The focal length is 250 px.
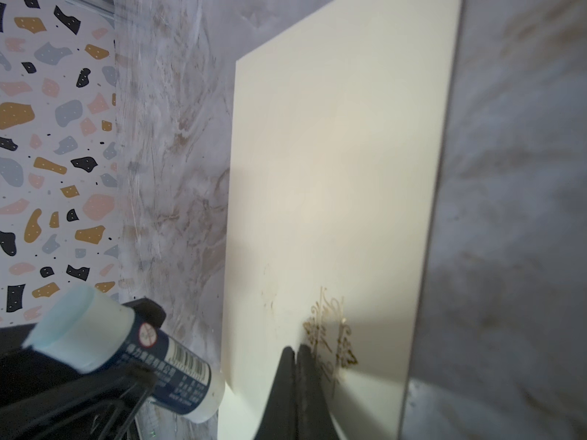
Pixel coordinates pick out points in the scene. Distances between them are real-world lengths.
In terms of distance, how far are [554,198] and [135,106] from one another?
441mm

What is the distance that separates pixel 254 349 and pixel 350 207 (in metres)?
0.089

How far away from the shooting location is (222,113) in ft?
0.494

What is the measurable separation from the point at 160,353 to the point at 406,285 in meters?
0.106

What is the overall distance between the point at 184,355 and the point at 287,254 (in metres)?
0.073

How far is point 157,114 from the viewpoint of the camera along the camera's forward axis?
26.8cm

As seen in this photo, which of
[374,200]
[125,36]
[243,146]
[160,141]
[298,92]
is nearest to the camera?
[374,200]

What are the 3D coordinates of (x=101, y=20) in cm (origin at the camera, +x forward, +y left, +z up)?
(54.5, 42.3, 41.3)

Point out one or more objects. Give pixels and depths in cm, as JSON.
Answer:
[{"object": "envelope", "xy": [330, 171], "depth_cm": 8.7}, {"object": "blue glue stick", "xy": [119, 342], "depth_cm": 9.5}]

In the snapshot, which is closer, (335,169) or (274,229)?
(335,169)

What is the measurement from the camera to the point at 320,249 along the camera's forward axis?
0.091 metres

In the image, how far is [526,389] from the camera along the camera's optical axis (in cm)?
5.0

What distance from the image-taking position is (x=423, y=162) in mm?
63

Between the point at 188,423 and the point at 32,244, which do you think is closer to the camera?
the point at 188,423

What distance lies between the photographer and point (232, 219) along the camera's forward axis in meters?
0.144

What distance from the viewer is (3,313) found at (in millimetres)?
508

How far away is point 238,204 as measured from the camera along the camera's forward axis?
0.137 metres

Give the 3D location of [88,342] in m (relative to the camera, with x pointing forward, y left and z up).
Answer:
(0.088, 0.072, -0.040)
